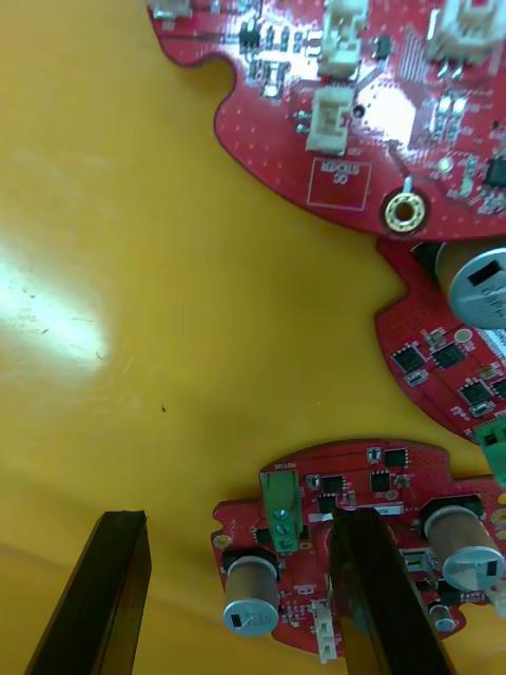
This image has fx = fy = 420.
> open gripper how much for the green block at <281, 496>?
0.010 metres
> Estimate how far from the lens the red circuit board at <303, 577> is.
0.134 metres
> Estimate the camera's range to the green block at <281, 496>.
0.111 metres
